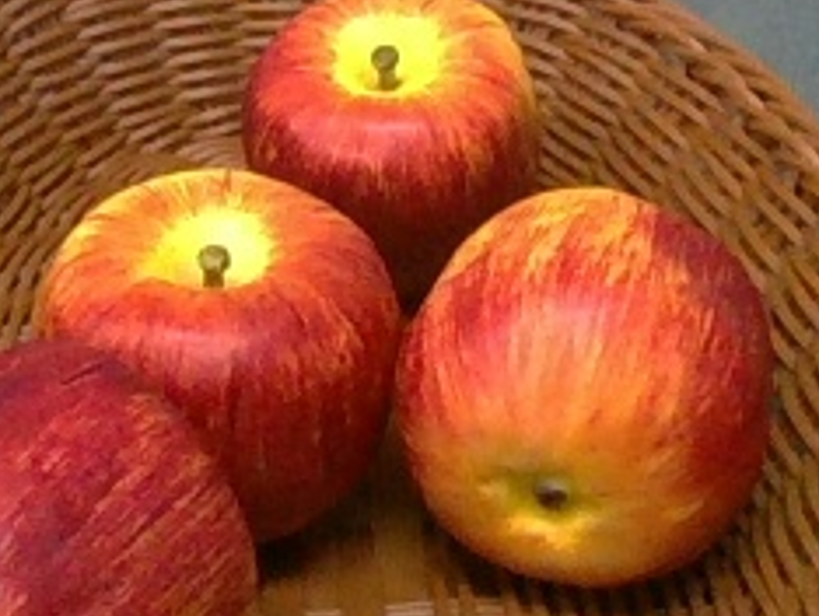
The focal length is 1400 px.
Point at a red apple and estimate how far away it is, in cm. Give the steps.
Location: (222, 281)
Endpoints: (114, 195), (375, 448)
Size in pixels = √((375 - 114)² + (448 - 195)²) = 363 px
Real size ≈ 6.8 cm
Distance from the camera = focal length × real size / size in pixels = 1400 × 6.8 / 363 = 26.2 cm
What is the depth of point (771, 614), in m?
0.251
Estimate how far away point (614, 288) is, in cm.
23.9
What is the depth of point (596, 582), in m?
0.250
